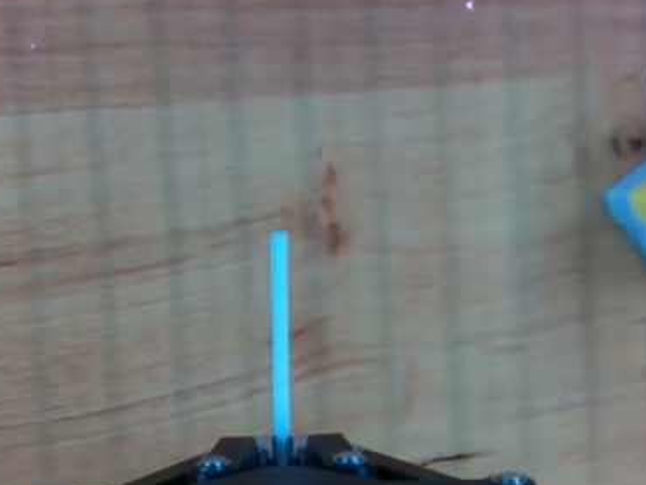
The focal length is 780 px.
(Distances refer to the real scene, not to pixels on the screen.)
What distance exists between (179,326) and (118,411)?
2.40 inches

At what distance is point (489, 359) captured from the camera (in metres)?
0.467

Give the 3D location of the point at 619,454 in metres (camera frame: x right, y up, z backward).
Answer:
(0.177, -0.127, -0.477)

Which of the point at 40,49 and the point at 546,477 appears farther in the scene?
the point at 546,477

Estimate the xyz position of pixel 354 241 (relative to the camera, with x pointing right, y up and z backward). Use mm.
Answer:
(18, 0, -457)

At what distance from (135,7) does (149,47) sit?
0.076 feet

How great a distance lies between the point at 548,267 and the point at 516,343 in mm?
48

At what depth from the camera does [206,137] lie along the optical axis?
44.6 cm

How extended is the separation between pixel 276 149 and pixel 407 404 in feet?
0.553

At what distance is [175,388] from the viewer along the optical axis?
45.4 centimetres

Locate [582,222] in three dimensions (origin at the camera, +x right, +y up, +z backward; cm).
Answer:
(15.2, 1.2, -46.7)

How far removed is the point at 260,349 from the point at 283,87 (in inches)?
5.99

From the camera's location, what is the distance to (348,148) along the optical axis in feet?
1.488

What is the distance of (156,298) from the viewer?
0.450m

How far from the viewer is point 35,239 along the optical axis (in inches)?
17.39

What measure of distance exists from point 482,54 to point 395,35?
0.051 meters

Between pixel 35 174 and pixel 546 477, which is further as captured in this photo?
pixel 546 477

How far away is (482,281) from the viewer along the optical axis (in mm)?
464

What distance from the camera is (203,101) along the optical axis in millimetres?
445

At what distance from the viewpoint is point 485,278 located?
1.523ft
